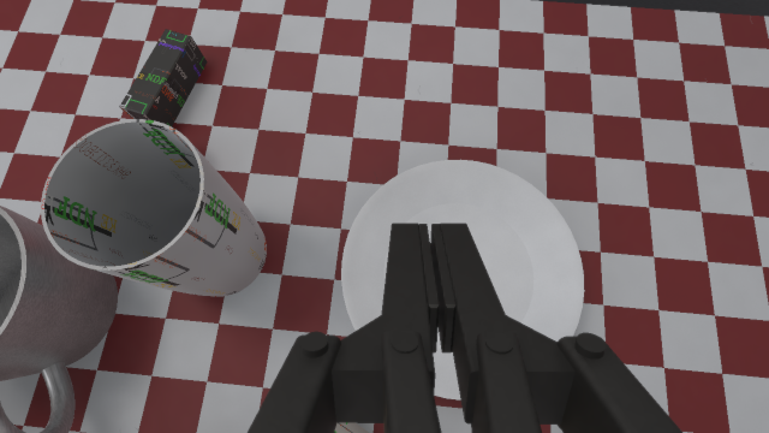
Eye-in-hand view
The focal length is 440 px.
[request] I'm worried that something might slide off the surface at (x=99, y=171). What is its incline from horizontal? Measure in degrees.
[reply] 90
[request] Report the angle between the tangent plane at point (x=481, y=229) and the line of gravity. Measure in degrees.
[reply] 90
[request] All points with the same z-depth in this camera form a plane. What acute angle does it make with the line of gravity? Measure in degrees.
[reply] 72
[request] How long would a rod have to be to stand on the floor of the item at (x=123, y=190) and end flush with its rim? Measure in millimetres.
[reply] 99
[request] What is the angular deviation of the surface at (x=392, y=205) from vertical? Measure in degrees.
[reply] 60
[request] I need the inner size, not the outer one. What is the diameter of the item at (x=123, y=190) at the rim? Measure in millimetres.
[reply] 58
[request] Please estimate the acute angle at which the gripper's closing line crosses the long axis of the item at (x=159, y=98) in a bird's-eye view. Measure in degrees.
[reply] 71
